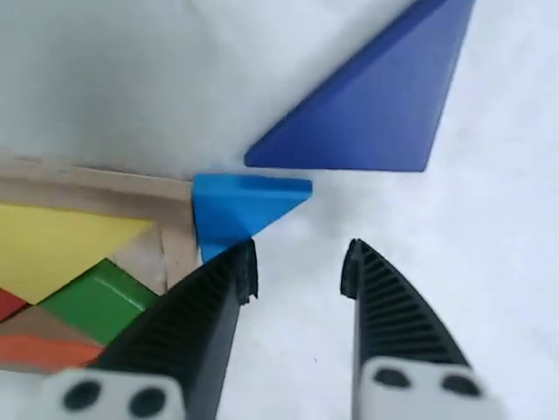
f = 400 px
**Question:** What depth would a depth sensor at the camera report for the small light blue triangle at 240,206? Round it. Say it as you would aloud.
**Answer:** twelve centimetres

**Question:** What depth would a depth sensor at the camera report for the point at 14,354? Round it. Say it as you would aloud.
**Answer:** eighteen centimetres

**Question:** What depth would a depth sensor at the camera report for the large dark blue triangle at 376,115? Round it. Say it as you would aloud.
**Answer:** ten centimetres

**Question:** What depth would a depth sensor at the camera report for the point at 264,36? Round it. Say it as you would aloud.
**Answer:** ten centimetres

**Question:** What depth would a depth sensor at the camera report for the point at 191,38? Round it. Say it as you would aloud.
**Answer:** ten centimetres

